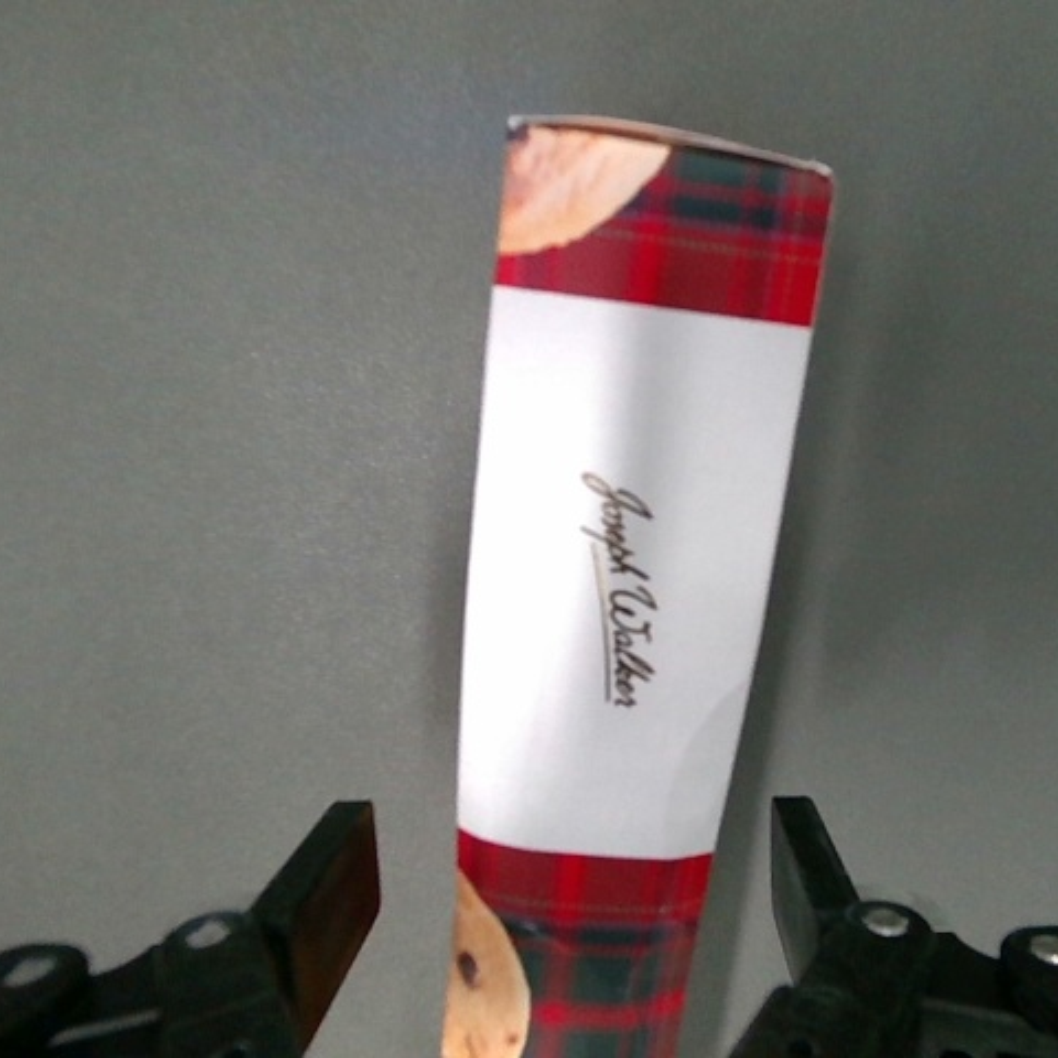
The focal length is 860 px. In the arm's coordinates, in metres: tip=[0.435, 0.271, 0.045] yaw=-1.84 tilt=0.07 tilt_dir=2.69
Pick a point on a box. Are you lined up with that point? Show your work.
Box: pixel (633, 508)
Going straight down, the gripper lands at: (564, 814)
Offset right in the image ≈ 0.014 m
Offset up in the image ≈ 0.066 m
Image right, in the arm's axes = (cos(yaw), sin(yaw)) = (cos(-1.84), sin(-1.84)) = (-0.266, -0.964)
Image up, in the arm's axes = (-sin(yaw), cos(yaw)) = (0.964, -0.266)
Move = offset right × image right + offset up × image up = 0.014 × (-0.266, -0.964) + 0.066 × (0.964, -0.266) = (0.060, -0.031) m
New position = tip + move = (0.435, 0.271) + (0.060, -0.031) = (0.495, 0.240) m
Length of the move = √(0.060² + (-0.031)²) = 0.068 m
Lined up (within 0.02 m)? 0.068 ≥ 0.02, so no
